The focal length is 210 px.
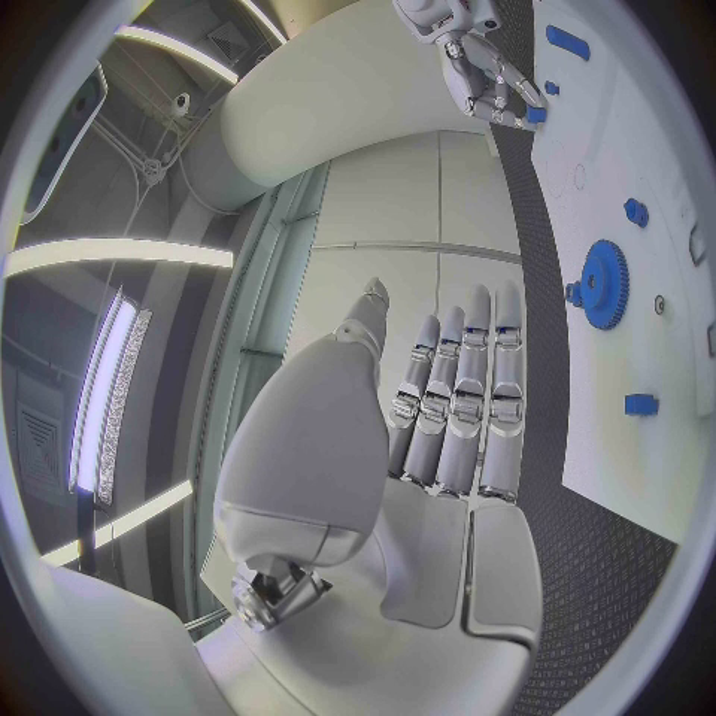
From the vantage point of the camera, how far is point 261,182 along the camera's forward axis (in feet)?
4.364

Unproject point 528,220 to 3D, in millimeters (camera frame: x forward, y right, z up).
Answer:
(269, 317, 217)

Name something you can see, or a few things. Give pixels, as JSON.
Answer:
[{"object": "gear", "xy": [604, 285]}]

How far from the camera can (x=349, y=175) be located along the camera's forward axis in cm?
132.0

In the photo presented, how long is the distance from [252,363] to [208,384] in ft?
1.444

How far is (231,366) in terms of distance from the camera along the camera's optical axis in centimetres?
161.4

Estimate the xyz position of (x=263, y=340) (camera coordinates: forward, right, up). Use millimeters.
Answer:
(1701, -885, 161)

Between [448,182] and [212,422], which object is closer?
[448,182]

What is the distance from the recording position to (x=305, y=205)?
1.780 meters

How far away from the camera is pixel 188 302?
1471 millimetres

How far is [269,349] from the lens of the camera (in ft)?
5.437

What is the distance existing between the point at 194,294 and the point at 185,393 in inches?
29.28

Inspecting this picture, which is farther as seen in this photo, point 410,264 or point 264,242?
point 264,242

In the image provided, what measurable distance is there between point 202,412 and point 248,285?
3.250 feet

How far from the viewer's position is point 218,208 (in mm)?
1466

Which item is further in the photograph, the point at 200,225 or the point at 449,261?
the point at 200,225

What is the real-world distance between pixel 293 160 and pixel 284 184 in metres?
0.634

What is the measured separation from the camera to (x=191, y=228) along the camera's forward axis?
135.5cm
